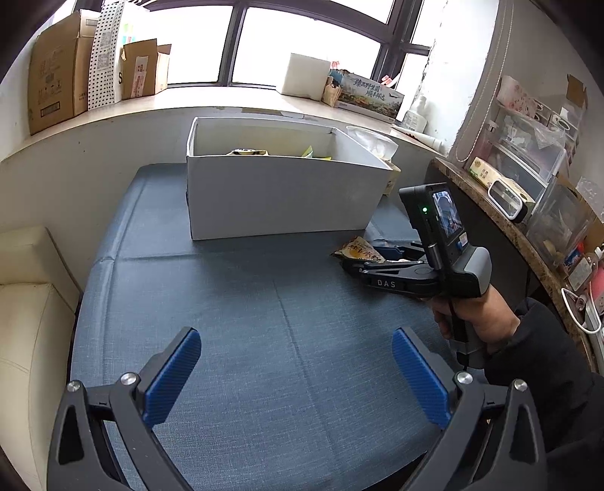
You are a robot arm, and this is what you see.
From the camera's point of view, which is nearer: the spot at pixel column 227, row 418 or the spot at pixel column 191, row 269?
The spot at pixel column 227, row 418.
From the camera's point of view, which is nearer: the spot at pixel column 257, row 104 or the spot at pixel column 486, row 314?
The spot at pixel column 486, row 314.
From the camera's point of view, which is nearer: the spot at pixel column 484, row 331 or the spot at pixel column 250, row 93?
The spot at pixel column 484, row 331.
